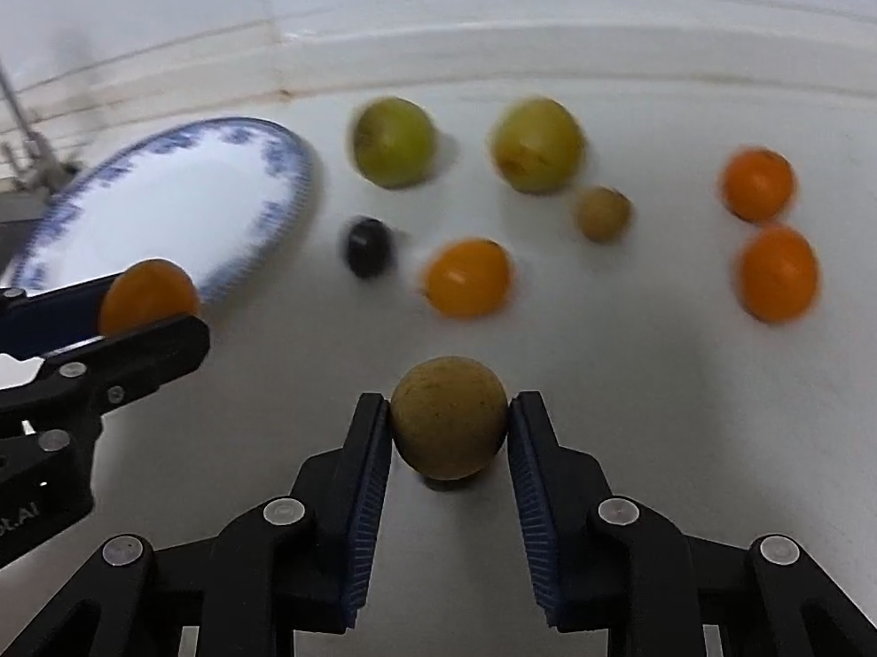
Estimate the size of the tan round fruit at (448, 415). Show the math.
Real size: about 2.8 cm
Edges: (448, 356), (448, 481)
Size in the image = 481 - 356 = 125 px
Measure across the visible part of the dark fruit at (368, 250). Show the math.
Real size: about 2.8 cm
Edges: (368, 218), (368, 278)
Size in the image = 278 - 218 = 60 px
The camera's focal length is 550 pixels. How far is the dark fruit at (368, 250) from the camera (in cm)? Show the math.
Depth = focal length * real size / size in the image = 550 * 2.8 / 60 = 25.7 cm
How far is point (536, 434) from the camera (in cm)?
9.8
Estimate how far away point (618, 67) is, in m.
0.36
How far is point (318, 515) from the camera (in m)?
0.07
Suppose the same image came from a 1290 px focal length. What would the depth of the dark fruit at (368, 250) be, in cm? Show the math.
Depth = focal length * real size / size in the image = 1290 * 2.8 / 60 = 60.2 cm
